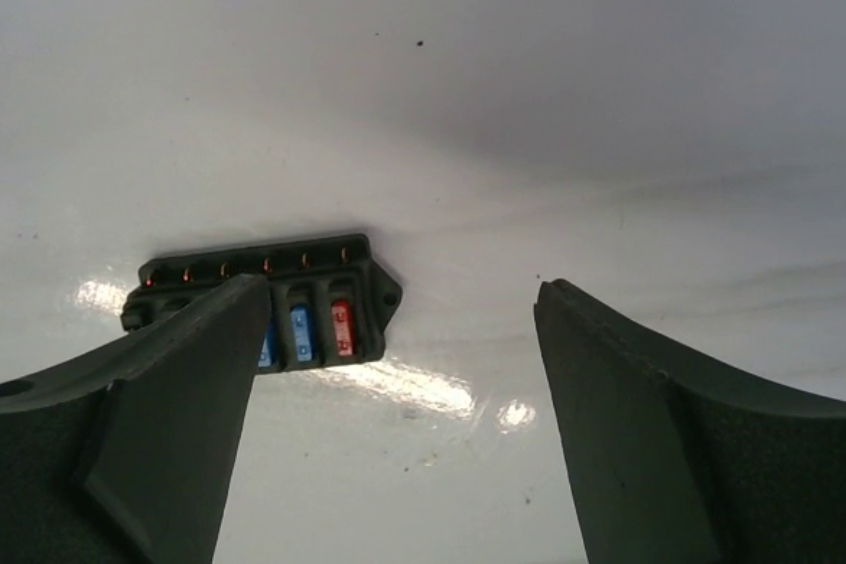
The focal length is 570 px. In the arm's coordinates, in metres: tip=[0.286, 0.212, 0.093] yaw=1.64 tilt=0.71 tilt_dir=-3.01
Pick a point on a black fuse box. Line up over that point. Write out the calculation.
Black fuse box: at (337, 300)
Spot straight below the gripper: (411, 232)
Gap right in the picture ≈ -0.024 m
Gap up in the picture ≈ -0.019 m
Picture right, in the arm's axes = (cos(yaw), sin(yaw)) = (cos(1.64), sin(1.64)) = (-0.069, 0.998)
Picture up, in the arm's axes = (-sin(yaw), cos(yaw)) = (-0.998, -0.069)
Move = gap right * picture right + gap up * picture up = -0.024 * (-0.069, 0.998) + (-0.019) * (-0.998, -0.069) = (0.021, -0.023) m
New position = tip + move = (0.286, 0.212) + (0.021, -0.023) = (0.307, 0.189) m
Distance to move = sqrt(0.021^2 + (-0.023)^2) = 0.031 m
Lined up before moving (within 0.02 m)? 0.031 >= 0.02, so no
